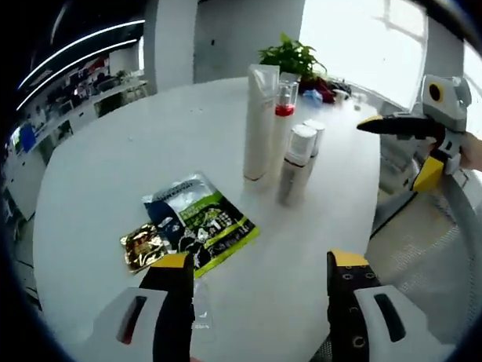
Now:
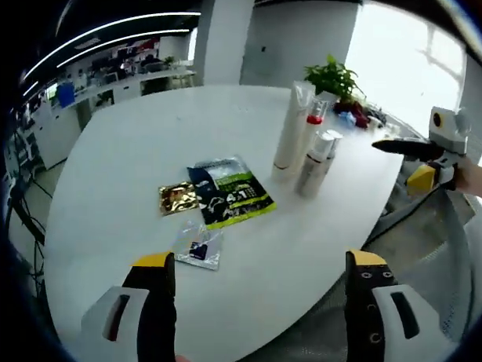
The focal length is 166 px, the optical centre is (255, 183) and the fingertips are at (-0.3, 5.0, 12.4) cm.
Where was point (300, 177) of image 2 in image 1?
[281, 185]
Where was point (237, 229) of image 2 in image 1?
[221, 274]
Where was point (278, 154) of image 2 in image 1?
[247, 162]
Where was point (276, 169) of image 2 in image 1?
[248, 181]
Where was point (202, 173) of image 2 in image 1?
[162, 207]
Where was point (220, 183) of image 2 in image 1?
[185, 216]
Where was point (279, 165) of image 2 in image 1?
[251, 176]
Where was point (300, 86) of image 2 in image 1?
[260, 71]
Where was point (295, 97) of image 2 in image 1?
[256, 86]
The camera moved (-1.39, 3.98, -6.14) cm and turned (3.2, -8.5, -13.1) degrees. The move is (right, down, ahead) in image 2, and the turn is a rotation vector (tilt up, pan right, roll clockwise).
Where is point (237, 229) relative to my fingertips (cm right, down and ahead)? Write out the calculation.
Match in image 1: (221, 274)
Lens distortion: too large to triangulate
Depth ≈ 23.3 cm
Right of the camera ≈ -2.5 cm
Down from the camera ≈ 6.7 cm
Offset = (right, down, depth) - fingertips = (-2.5, 6.7, 23.3) - (-0.3, 5.0, 12.4) = (-2.2, 1.7, 10.9) cm
Would closing now pinch that exact spot? no
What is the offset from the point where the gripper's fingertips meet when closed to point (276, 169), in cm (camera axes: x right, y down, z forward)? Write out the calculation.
Match in image 1: (248, 181)
Lens distortion: small
With the camera's turn undone = (248, 181) rotated by (-3.2, 8.5, 13.1) degrees = (272, 192)
Shift in y = 192 - 169 = 23 px
Pixels from centre = 192 - 183 = 9 px
Depth = (focal length · move down - pixels from centre · move ahead) / shift = (166 · 3.98 - 9 · (-6.14)) / 23 = (660.68 - (-55.26)) / 23 = 715.94 / 23 = 31.1 cm
Right of the camera = (x - centre x) · depth / focal length = (276 - 255) · 31.1 / 166 = 3.9 cm
Down from the camera = (y - centre y) · depth / focal length = (169 - 183) · 31.1 / 166 = -2.6 cm
Offset = (right, down, depth) - fingertips = (3.9, -2.6, 31.1) - (-0.3, 5.0, 12.4) = (4.2, -7.6, 18.7) cm
Would closing now pinch that exact spot? no
